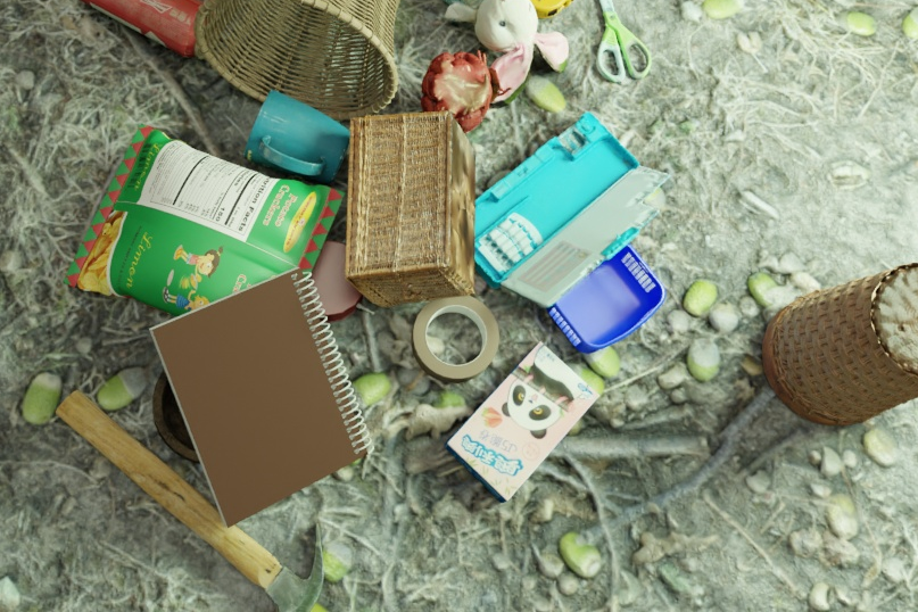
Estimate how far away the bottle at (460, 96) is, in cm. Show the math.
Endpoints: (478, 50), (447, 112)
Physical size ≈ 7.8 cm
Size in the image = √((478 - 447)² + (112 - 50)²) = 69 px
Focal length ≈ 1040 px
Distance = focal length · physical size / size in the image = 1040 · 7.8 / 69 = 117.6 cm
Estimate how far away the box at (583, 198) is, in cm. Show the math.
Endpoints: (484, 277), (634, 156)
Physical size ≈ 21.6 cm
Size in the image = √((634 - 484)² + (277 - 156)²) = 193 px
Distance = focal length · physical size / size in the image = 1040 · 21.6 / 193 = 116.4 cm
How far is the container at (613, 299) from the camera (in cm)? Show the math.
Endpoints: (566, 337), (651, 269)
Physical size ≈ 11.9 cm
Size in the image = √((651 - 566)² + (337 - 269)²) = 109 px
Distance = focal length · physical size / size in the image = 1040 · 11.9 / 109 = 113.5 cm
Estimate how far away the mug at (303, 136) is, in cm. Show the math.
Endpoints: (253, 123), (343, 159)
Physical size ≈ 10.7 cm
Size in the image = √((343 - 253)² + (159 - 123)²) = 97 px
Distance = focal length · physical size / size in the image = 1040 · 10.7 / 97 = 114.7 cm
